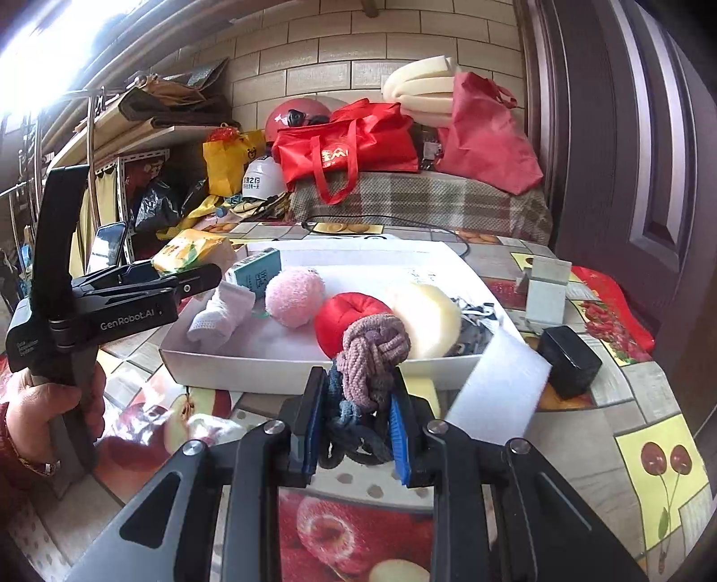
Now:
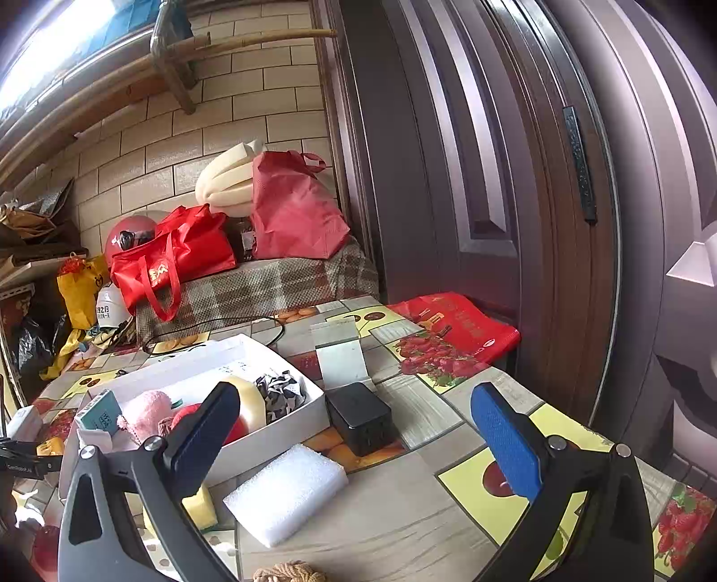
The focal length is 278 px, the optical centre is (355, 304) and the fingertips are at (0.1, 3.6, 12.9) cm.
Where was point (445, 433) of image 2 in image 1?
[621, 402]
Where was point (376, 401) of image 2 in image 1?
[588, 351]
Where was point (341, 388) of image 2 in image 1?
[555, 327]
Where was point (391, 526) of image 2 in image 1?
[582, 471]
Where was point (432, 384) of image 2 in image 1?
[613, 355]
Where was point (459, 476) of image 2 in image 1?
[628, 443]
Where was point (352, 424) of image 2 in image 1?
[575, 364]
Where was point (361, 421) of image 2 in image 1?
[583, 365]
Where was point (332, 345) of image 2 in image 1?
[545, 282]
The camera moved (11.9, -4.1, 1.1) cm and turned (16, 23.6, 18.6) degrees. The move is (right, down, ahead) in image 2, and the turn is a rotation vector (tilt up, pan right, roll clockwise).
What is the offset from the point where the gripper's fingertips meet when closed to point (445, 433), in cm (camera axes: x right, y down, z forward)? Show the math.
Same point in image 1: (621, 402)
Lens distortion: too large to triangulate
Depth by eye ≈ 21.7 cm
Right of the camera ≈ 7.9 cm
Down from the camera ≈ 11.5 cm
Offset = (right, down, depth) - fingertips = (7.9, 11.5, 21.7) - (0.1, 3.6, 12.9) = (7.8, 7.9, 8.8) cm
If I closed now, would that point be between the fingertips? no
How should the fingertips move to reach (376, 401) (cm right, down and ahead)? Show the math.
Same point in image 1: (588, 351)
Lens distortion: too large to triangulate
Depth by eye ≈ 23.3 cm
Right of the camera ≈ 1.9 cm
Down from the camera ≈ 8.6 cm
Offset = (right, down, depth) - fingertips = (1.9, 8.6, 23.3) - (0.1, 3.6, 12.9) = (1.8, 5.0, 10.4) cm
If I closed now, would that point be between the fingertips? no
